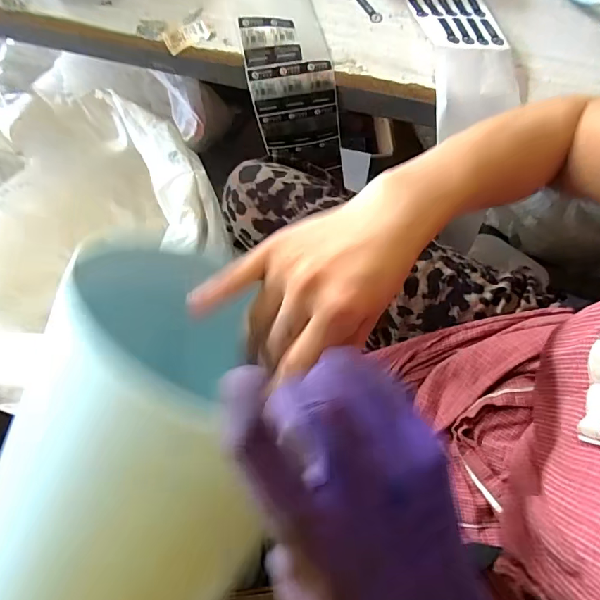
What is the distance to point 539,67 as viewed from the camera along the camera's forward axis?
494 mm

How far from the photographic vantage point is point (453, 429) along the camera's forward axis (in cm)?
42.0

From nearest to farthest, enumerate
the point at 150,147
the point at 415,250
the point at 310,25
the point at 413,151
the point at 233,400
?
the point at 233,400, the point at 415,250, the point at 310,25, the point at 150,147, the point at 413,151

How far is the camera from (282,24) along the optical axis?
50.2cm

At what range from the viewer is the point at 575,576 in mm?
220

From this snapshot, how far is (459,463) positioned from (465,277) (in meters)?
0.200

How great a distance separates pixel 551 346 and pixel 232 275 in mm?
233

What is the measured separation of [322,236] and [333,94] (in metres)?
0.324

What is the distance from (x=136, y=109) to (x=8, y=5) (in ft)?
0.593

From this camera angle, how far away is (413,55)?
50.4 centimetres

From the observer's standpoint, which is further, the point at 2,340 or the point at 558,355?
the point at 2,340

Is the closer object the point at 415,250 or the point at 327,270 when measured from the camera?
the point at 327,270

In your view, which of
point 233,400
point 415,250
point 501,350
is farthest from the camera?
point 501,350

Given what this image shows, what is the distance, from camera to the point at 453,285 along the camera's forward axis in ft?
1.627

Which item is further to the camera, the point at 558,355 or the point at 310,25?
the point at 310,25

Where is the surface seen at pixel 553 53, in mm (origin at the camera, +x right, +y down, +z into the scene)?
(305, -296, 502)

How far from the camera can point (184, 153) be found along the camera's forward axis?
570 mm

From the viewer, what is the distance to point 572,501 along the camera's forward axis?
231mm

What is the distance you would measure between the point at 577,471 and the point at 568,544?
0.124ft

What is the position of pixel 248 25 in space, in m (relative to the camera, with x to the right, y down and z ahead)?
(-0.057, -0.309, 0.495)

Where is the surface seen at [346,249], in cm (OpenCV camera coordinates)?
(2.9, -3.1, 27.0)

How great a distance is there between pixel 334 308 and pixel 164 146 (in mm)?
429

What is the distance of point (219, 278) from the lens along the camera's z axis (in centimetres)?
27.6
